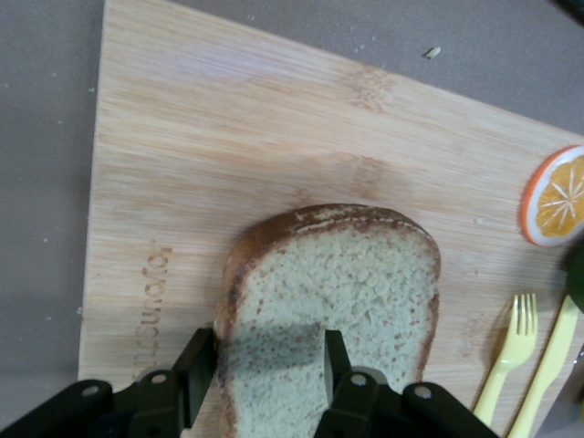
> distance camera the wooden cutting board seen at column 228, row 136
In camera coordinates, the wooden cutting board seen at column 228, row 136 has a depth of 13.6 cm.
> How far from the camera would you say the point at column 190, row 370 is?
The camera sees the point at column 190, row 370 at a depth of 12.5 cm.
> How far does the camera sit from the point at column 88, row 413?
From the lens, the point at column 88, row 413 is about 9.9 cm away.
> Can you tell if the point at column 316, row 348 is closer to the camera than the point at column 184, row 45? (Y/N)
N.
